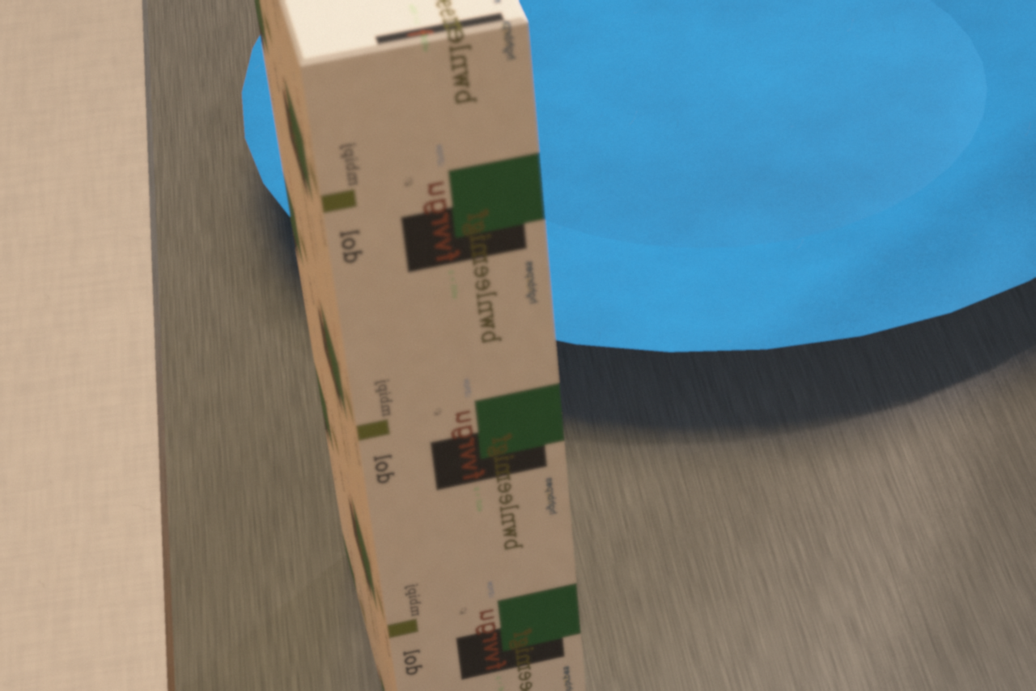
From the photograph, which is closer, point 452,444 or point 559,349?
point 452,444

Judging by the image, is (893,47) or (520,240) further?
(893,47)

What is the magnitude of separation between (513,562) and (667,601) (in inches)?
3.55

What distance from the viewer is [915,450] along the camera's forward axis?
0.587 m

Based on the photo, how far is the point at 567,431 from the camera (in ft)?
1.973

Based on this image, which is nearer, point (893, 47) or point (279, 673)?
point (279, 673)

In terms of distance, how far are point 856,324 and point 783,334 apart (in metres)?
0.018

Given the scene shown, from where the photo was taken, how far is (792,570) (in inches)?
22.00

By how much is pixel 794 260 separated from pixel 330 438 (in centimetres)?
15.3

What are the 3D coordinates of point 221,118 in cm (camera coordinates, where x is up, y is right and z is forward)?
(6.6, -8.6, 72.0)

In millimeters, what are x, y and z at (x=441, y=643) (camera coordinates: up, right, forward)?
(-58, -15, 481)

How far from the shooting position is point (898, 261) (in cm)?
62.5

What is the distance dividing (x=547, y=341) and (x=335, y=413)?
7.3 cm

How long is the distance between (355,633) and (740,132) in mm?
206

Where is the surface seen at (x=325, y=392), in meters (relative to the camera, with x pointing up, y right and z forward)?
(-0.010, -0.040, 0.518)

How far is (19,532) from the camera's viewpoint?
6.373ft

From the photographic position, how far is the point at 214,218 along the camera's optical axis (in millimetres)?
682

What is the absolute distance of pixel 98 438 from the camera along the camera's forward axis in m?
2.023

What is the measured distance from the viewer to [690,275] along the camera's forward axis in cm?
62.9

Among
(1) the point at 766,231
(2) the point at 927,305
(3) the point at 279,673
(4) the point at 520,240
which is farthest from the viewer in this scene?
(1) the point at 766,231

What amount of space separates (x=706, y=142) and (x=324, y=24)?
0.964 ft

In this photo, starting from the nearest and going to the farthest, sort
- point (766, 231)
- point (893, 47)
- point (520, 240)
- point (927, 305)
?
point (520, 240)
point (927, 305)
point (766, 231)
point (893, 47)

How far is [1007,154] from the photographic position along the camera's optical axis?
0.663 metres
